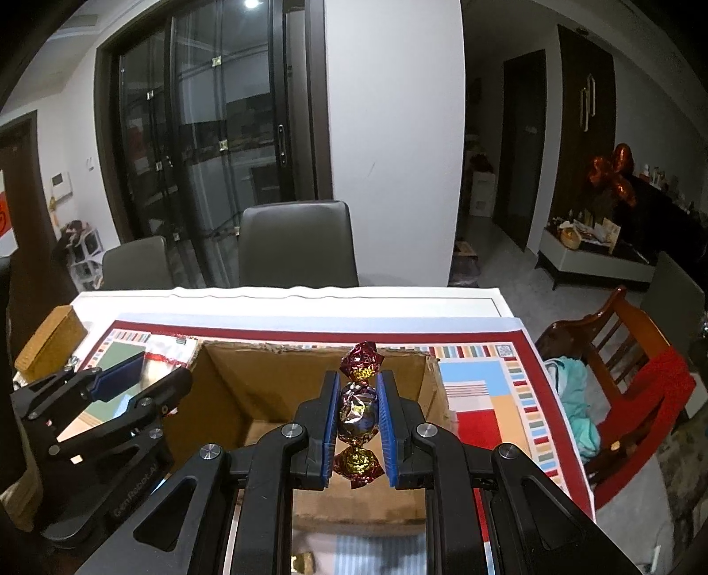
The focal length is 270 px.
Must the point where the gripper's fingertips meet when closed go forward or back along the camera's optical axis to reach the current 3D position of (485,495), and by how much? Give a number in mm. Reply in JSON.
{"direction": "back", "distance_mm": 71}

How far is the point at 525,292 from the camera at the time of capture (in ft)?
5.94

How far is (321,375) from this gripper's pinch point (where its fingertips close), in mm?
141

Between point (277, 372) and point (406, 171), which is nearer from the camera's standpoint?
point (277, 372)

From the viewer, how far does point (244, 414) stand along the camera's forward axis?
12.60 inches

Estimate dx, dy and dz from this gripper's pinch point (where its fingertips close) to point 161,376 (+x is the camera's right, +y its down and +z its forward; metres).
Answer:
(-0.131, 0.011, 0.013)

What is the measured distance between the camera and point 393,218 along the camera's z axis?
1255 mm

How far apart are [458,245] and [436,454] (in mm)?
2015

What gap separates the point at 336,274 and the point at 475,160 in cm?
308.1

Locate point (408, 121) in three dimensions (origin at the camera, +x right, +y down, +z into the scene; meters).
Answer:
(0.218, -0.790, 0.970)

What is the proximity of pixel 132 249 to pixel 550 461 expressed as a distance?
118.6 cm

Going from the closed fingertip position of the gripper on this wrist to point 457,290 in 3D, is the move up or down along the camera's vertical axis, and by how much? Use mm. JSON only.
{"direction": "up", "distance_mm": 69}

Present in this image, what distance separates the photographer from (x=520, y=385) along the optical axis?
364 millimetres

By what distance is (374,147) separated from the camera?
1.05 m

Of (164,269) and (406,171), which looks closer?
(164,269)

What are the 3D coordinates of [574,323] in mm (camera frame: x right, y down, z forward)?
(536, 48, 520)

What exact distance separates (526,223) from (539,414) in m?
2.63

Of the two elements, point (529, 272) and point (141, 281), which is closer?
point (141, 281)

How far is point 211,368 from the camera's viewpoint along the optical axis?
0.26 meters

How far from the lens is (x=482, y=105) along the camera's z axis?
2.63 m

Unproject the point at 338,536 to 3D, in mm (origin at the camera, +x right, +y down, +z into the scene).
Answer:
(-21, 248, 213)

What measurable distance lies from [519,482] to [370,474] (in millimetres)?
66

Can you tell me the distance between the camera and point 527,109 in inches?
72.08

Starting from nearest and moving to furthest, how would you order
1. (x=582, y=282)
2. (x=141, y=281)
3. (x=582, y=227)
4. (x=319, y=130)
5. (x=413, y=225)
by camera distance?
1. (x=141, y=281)
2. (x=319, y=130)
3. (x=413, y=225)
4. (x=582, y=227)
5. (x=582, y=282)

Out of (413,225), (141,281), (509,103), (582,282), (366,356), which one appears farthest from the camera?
(509,103)

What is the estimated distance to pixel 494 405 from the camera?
1.124 feet

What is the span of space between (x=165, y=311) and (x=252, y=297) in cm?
24.2
